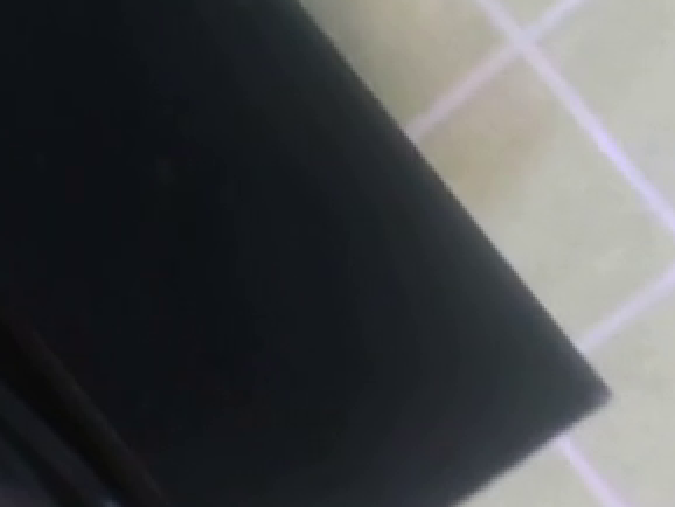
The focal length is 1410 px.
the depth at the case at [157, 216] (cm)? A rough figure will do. 21
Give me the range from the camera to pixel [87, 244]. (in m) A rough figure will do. 0.21
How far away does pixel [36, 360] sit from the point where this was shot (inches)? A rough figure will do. 9
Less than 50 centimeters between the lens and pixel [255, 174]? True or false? true
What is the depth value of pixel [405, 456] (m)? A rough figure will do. 0.20
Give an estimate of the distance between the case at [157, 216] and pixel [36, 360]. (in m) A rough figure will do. 0.03
